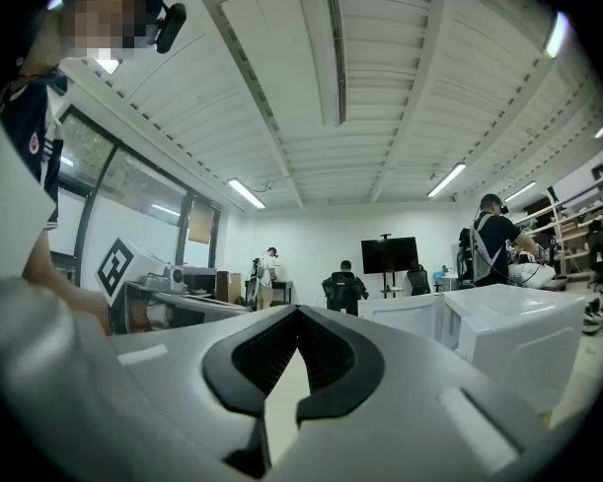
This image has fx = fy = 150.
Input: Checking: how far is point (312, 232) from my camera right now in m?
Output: 3.82 m
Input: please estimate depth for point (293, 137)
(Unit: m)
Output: 1.97 m
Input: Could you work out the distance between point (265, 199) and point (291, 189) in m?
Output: 1.02 m
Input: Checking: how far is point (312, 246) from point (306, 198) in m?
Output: 1.32 m
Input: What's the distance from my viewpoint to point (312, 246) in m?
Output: 3.75 m
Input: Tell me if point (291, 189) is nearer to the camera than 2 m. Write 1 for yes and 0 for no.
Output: 0
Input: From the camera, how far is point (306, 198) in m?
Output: 3.93 m
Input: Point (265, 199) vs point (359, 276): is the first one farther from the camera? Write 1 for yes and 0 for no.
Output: 1
